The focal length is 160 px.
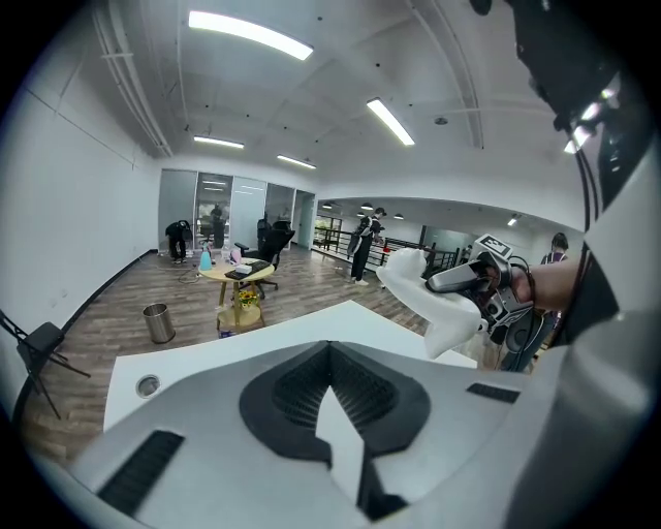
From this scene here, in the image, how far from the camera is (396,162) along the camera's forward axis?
339.6cm

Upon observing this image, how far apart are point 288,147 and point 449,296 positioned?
19.171ft

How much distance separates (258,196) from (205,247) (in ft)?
14.843

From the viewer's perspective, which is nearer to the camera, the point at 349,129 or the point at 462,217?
the point at 349,129

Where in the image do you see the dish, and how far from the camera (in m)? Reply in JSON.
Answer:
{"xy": [434, 304], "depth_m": 0.163}

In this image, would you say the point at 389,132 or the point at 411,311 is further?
the point at 389,132

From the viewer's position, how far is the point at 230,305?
1.310m

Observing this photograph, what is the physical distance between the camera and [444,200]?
9.348 ft

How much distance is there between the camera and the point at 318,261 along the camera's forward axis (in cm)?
462.6

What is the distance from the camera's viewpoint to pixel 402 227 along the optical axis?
5.933 metres

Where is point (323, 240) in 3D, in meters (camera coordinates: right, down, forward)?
(-0.205, -0.924, 5.775)

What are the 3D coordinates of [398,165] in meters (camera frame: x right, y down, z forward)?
(1.749, -2.521, 3.385)

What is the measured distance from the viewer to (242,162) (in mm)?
3914

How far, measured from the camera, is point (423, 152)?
9.324 ft

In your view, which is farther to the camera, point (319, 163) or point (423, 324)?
point (319, 163)

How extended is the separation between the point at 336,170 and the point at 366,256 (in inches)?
140.45

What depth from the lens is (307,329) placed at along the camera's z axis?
0.509 metres

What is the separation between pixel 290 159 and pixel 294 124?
0.964 meters
